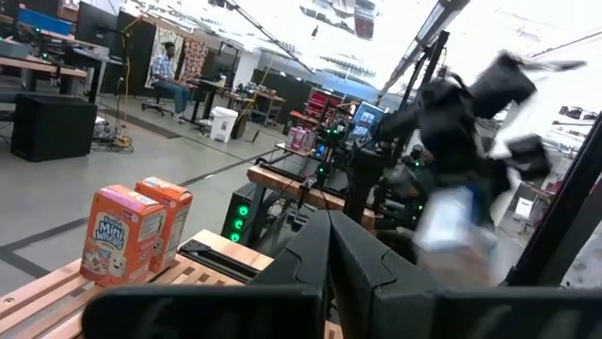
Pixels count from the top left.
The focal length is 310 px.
3D dist the spot at (206, 301) to the spot at (21, 158) (m) = 3.55
the spot at (264, 32) observed depth (m) = 5.18
the spot at (513, 104) camera range (m) = 0.40
real distance the spot at (513, 104) to the spot at (175, 143) (m) = 4.60
